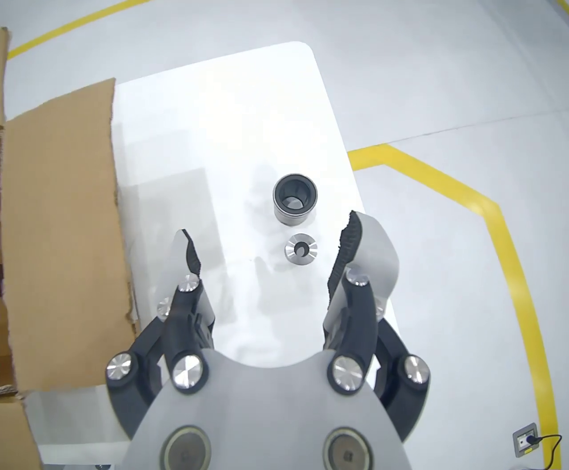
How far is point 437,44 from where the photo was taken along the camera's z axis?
1051 millimetres

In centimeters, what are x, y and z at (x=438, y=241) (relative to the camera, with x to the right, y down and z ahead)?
(69.2, 6.5, 86.4)

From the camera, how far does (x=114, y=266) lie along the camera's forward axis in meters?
0.13

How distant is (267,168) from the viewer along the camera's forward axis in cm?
32.2

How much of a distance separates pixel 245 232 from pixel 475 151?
4.027 feet

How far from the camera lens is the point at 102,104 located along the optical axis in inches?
6.12

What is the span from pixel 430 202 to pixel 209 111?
968 millimetres

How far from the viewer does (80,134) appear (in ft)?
0.50

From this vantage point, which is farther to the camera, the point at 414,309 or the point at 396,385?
the point at 414,309

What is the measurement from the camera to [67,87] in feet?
3.75

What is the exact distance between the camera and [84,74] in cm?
115.4

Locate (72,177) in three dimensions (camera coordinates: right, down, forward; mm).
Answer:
(-148, -36, 147)

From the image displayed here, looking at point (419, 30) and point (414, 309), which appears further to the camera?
point (419, 30)

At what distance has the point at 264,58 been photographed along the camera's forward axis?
34.8cm

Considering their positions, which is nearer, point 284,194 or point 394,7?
point 284,194

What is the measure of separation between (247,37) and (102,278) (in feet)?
4.83

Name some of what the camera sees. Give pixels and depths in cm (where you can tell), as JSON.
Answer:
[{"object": "small metal bushing", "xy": [302, 249], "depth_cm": 26.0}, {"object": "dark cylinder", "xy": [295, 197]}]

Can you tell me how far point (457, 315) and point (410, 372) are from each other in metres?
1.06
